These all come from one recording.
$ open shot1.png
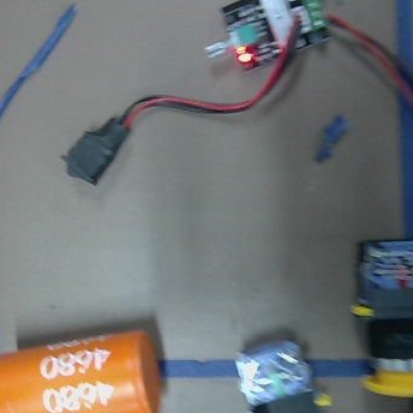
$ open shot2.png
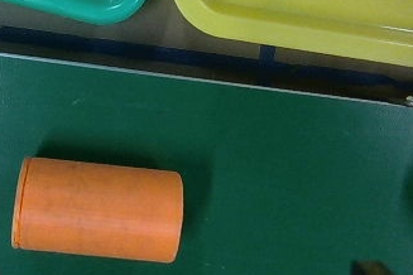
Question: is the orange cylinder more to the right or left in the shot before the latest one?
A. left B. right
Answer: A

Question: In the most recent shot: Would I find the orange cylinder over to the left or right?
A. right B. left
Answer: B

